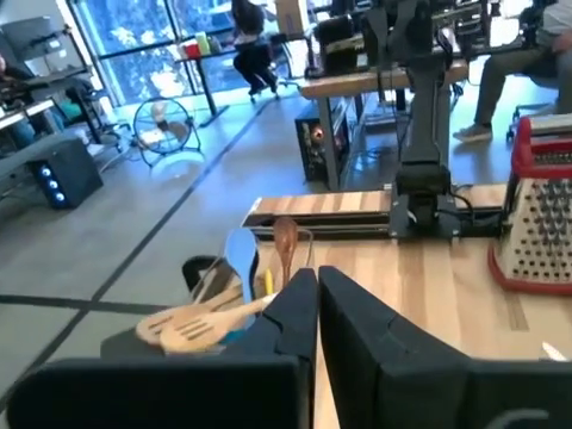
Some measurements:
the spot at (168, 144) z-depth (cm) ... 405.2
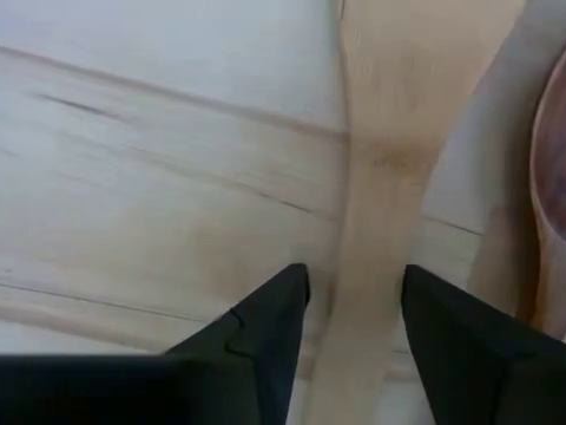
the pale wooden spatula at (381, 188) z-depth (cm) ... 9.3
